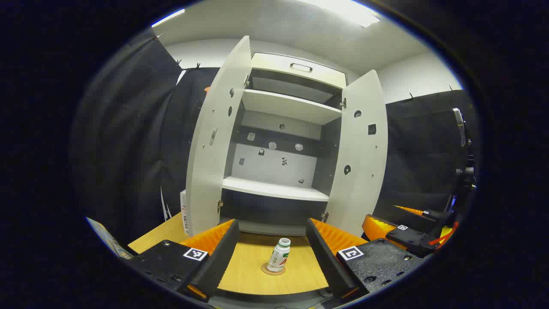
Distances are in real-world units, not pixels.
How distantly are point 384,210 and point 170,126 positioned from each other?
5.362 feet

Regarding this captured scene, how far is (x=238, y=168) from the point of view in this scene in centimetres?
77.8

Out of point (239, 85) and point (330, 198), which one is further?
point (330, 198)

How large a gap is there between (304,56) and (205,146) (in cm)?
151.3

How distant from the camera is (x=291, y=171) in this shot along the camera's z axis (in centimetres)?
80.6

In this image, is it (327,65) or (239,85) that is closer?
(239,85)

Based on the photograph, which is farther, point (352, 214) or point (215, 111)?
point (352, 214)

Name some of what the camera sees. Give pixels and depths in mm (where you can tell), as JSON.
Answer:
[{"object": "round coaster", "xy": [274, 273]}, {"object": "counter", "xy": [257, 274]}, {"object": "cabinet", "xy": [281, 107], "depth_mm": 665}]

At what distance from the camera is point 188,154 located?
91.4 cm

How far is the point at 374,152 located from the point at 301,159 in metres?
0.501

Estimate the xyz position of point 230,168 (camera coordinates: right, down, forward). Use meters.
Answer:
(-0.235, 0.069, 0.705)

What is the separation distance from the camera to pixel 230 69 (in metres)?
0.294

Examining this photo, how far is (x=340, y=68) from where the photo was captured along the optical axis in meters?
1.121

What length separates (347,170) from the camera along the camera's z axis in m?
0.461

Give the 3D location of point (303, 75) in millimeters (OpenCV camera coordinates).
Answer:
(141, -444, 537)

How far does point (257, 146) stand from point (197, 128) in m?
0.544

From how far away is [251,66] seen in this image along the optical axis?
0.499 meters

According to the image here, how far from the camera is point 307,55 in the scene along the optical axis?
3.549 ft
